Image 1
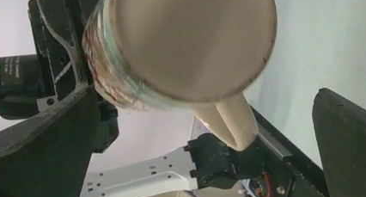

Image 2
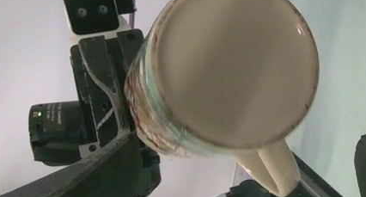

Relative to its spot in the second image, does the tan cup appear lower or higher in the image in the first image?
Higher
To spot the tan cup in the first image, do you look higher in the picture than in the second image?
Yes
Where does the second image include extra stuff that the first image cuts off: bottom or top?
Top
